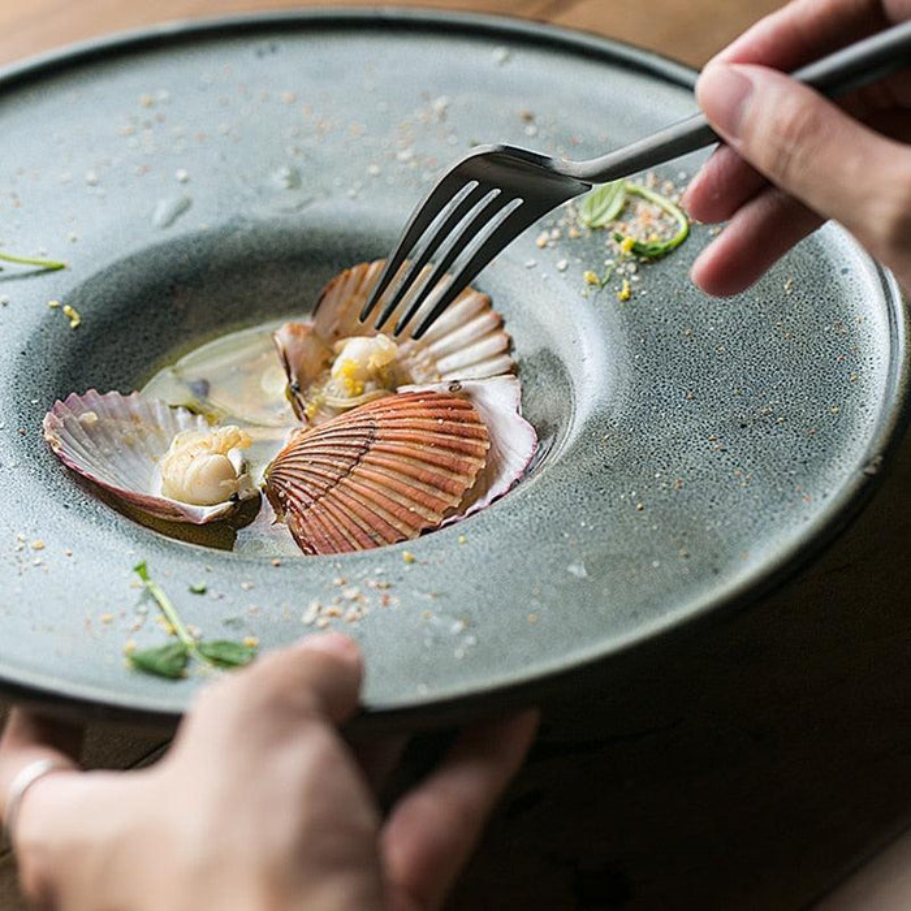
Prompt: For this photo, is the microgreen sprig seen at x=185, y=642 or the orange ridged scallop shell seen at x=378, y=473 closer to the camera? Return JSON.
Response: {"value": "microgreen sprig"}

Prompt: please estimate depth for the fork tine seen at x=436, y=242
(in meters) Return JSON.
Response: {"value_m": 0.47}

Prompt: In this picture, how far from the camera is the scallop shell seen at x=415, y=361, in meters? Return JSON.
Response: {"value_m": 0.50}

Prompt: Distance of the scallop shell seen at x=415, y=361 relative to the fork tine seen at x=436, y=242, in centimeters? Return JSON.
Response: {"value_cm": 4}

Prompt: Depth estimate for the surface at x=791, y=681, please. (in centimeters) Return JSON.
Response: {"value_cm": 42}

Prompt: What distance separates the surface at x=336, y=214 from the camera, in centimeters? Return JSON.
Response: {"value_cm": 51}

